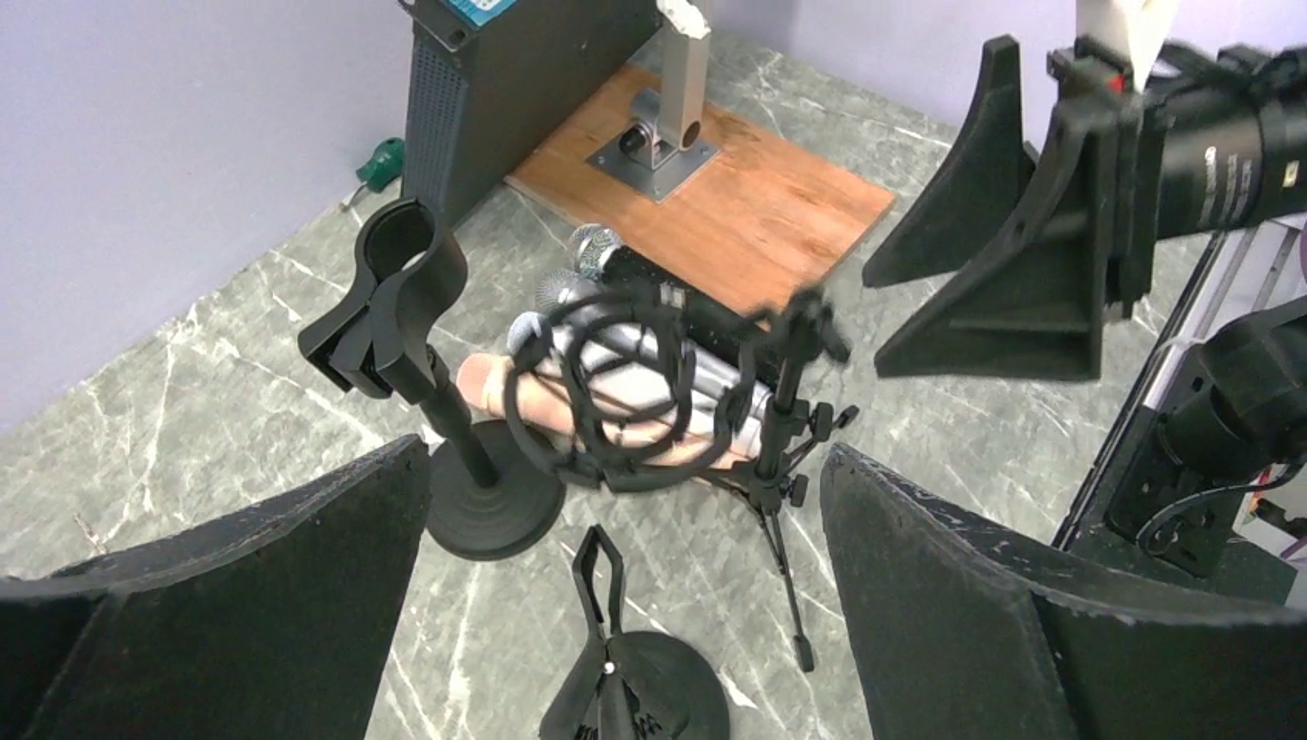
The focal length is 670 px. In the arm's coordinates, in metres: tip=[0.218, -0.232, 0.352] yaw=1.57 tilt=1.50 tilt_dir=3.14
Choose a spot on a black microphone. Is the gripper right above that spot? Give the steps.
Black microphone: pixel (611, 262)
Where the gripper would land: (658, 701)
Offset right in the image ≈ -0.040 m
Offset up in the image ≈ 0.337 m
Image right, in the arm's axes = (cos(yaw), sin(yaw)) = (cos(1.57), sin(1.57)) = (0.001, 1.000)
Image up, in the arm's axes = (-sin(yaw), cos(yaw)) = (-1.000, 0.001)
Move = offset right * image right + offset up * image up = -0.040 * (0.001, 1.000) + 0.337 * (-1.000, 0.001) = (-0.337, -0.040) m
Target = tip + move = (0.218, -0.232) + (-0.337, -0.040) = (-0.119, -0.272) m
Distance to move = sqrt((-0.337)^2 + (-0.040)^2) = 0.339 m
Lined up (within 0.02 m)? 0.339 >= 0.02, so no
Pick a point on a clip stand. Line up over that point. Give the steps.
Clip stand: pixel (497, 500)
Where the gripper would land: (658, 701)
Offset right in the image ≈ -0.118 m
Offset up in the image ≈ 0.131 m
Image right, in the arm's axes = (cos(yaw), sin(yaw)) = (cos(1.57), sin(1.57)) = (0.001, 1.000)
Image up, in the arm's axes = (-sin(yaw), cos(yaw)) = (-1.000, 0.001)
Move = offset right * image right + offset up * image up = -0.118 * (0.001, 1.000) + 0.131 * (-1.000, 0.001) = (-0.131, -0.118) m
Target = tip + move = (0.218, -0.232) + (-0.131, -0.118) = (0.087, -0.350) m
Distance to move = sqrt((-0.131)^2 + (-0.118)^2) = 0.176 m
Already lined up (within 0.02 m)? 0.176 >= 0.02, so no
